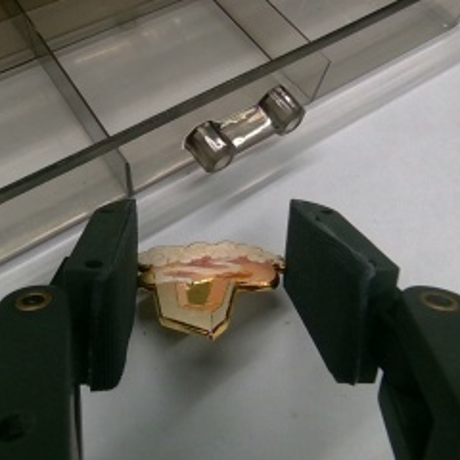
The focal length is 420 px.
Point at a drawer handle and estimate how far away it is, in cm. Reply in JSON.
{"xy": [217, 138], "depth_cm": 11.3}
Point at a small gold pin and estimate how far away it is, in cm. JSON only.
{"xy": [192, 275], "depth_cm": 9.0}
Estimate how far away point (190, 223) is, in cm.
12.2
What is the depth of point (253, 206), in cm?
12.5
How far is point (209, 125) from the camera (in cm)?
11.3
